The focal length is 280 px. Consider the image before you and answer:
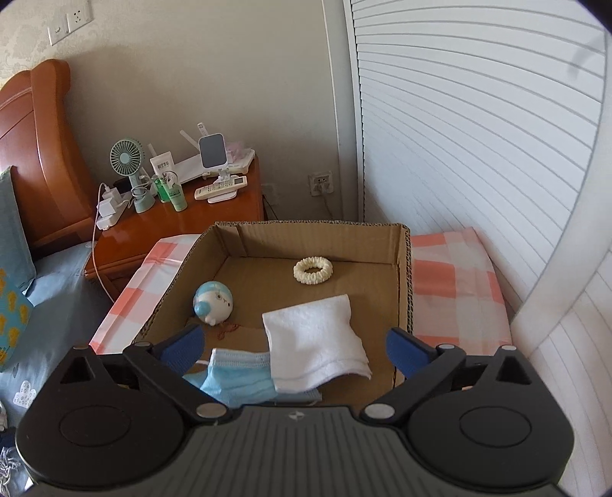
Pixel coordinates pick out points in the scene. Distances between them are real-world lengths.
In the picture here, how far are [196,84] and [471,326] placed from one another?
0.89 metres

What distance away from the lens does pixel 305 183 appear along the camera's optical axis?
100.1 cm

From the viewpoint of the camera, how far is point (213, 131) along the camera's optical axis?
808mm

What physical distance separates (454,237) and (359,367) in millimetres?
279

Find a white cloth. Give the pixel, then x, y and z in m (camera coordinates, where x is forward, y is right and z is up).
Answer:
[314,340], at (0.261, 0.017, -0.073)

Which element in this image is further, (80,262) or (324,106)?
(324,106)

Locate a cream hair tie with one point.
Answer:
(313, 270)

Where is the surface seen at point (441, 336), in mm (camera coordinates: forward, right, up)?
(280, 162, -82)

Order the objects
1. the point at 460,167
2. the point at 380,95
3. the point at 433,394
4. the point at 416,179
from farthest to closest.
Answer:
the point at 380,95 → the point at 416,179 → the point at 460,167 → the point at 433,394

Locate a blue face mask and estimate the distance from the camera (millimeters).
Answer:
(237, 379), 219 millimeters

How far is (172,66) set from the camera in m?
0.64

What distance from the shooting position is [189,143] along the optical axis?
815 millimetres

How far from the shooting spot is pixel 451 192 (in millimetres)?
432

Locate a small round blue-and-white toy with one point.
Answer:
(212,303)

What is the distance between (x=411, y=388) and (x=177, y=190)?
693 millimetres

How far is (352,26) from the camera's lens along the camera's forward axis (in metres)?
0.57

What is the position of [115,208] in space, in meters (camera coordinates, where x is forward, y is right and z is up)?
(0.690, -0.520, 0.157)

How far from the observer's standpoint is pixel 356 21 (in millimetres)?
547

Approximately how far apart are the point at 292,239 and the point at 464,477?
1.121 ft

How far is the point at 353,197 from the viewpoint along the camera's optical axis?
1.04 metres

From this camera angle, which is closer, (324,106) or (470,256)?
(470,256)
